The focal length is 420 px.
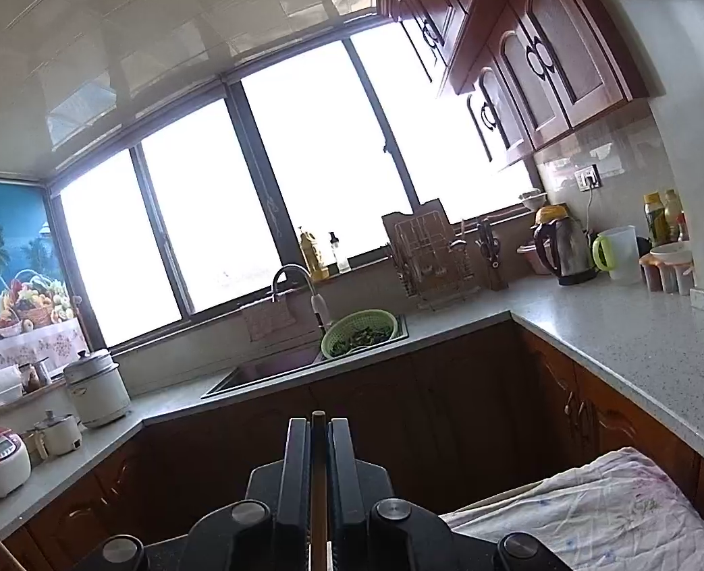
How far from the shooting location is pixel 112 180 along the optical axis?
2136 mm

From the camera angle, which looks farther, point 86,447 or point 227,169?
point 227,169

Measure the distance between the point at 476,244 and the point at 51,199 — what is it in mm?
2466

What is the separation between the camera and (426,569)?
0.06m

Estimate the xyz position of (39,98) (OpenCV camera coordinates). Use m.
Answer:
(-1.357, -0.888, 1.332)

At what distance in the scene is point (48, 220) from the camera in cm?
206.0

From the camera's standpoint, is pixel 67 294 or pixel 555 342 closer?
pixel 555 342

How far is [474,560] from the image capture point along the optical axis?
6.4cm

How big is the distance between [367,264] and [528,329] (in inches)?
40.39

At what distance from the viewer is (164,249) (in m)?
2.13

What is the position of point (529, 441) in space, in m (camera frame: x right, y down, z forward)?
(0.632, 0.528, 1.286)

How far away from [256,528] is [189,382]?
2023mm

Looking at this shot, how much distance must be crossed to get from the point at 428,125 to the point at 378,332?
1.11m

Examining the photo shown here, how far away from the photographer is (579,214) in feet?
5.24

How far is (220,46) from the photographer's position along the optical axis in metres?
1.72

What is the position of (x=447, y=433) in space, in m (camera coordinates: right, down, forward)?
(0.330, 0.495, 1.323)

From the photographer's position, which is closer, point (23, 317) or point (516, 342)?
point (516, 342)

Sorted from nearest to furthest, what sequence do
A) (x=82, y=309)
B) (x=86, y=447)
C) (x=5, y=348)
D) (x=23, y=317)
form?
(x=86, y=447)
(x=5, y=348)
(x=23, y=317)
(x=82, y=309)

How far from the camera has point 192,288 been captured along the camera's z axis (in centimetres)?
217.2

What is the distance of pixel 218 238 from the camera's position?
7.005 feet

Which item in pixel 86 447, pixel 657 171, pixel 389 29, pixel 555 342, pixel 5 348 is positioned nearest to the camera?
pixel 555 342

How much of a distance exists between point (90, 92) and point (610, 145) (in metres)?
2.19

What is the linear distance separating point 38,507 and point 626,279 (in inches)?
72.36
